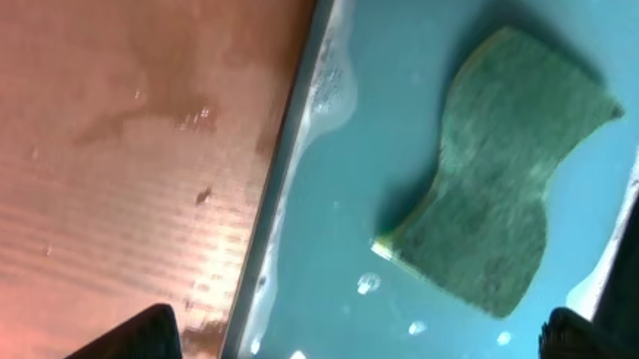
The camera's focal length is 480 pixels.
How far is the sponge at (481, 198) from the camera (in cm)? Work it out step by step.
Physical size: about 11.2 cm
Edges: (436, 282), (561, 52)
Size in the image = sqrt((561 - 436)^2 + (282 - 52)^2) = 262 px
Distance = focal length * physical size / size in the image = 480 * 11.2 / 262 = 20.5 cm
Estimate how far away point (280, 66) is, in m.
0.222
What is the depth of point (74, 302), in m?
0.230
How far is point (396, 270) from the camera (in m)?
0.238
